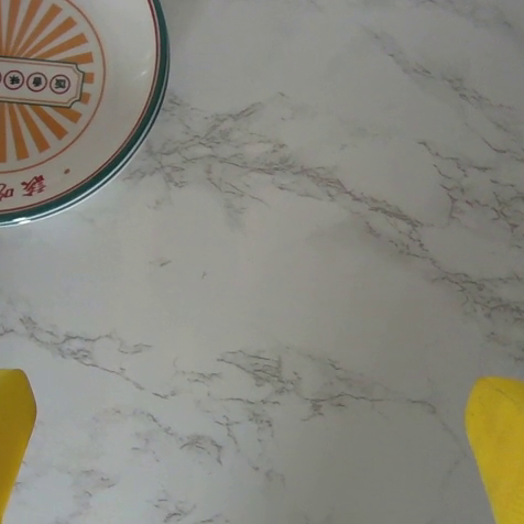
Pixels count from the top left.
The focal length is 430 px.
How much space is there between your fingertips and the round plate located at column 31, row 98?

~255 millimeters

